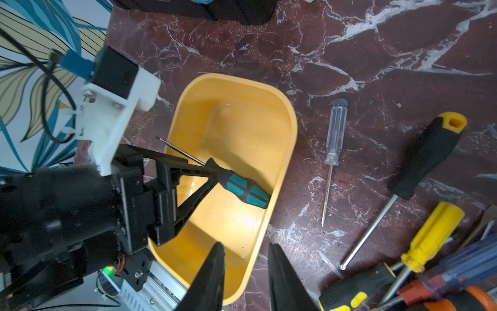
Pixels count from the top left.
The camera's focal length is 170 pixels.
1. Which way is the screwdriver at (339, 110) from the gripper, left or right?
Relative to the end effector, the screwdriver at (339, 110) falls on the right.
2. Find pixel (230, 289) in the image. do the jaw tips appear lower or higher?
The jaw tips are higher in the image.
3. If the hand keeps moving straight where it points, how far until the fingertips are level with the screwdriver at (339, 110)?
The forward distance from the fingertips along the approach axis to the screwdriver at (339, 110) is 0.145 m.
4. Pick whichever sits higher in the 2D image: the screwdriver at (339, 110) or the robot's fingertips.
In the 2D image, the screwdriver at (339, 110) appears higher than the robot's fingertips.
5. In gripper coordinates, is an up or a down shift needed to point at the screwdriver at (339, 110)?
To aim directly at the screwdriver at (339, 110), the end effector must shift, in its own frame, up.
